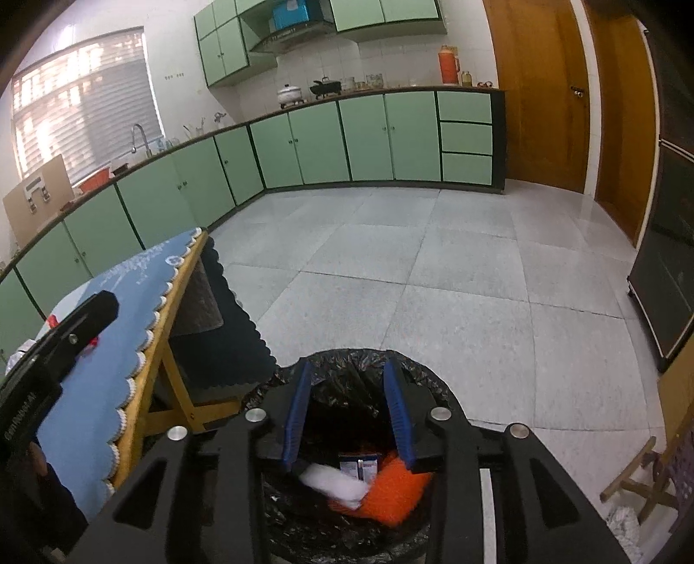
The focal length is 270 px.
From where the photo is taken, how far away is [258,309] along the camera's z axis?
1.055 m

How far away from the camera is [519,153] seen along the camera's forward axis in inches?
70.11

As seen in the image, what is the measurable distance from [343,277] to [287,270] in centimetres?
29.5

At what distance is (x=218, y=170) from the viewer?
1926 millimetres

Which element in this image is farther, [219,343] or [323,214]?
[323,214]

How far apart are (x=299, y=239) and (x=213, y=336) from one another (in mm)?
974

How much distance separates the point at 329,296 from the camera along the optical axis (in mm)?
1047

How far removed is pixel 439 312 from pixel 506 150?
1.400m

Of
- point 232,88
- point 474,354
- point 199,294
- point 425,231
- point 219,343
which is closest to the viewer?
point 199,294

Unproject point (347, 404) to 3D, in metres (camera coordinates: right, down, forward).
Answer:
(0.001, 0.191, 0.388)

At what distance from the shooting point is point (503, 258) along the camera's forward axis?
105.1 cm

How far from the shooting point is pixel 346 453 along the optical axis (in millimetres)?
432

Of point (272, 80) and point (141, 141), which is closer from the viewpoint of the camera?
point (141, 141)

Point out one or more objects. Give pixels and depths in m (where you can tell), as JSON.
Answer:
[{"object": "black bag", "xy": [347, 369], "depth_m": 0.405}, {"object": "orange foam net", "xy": [395, 491]}, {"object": "white crumpled tissue", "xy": [334, 482]}, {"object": "small carton", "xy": [360, 465], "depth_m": 0.404}]

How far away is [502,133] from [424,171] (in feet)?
2.225

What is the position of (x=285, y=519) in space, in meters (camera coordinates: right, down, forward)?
(-0.087, 0.329, 0.253)

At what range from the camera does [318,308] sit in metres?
0.998

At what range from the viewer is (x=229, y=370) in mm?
679
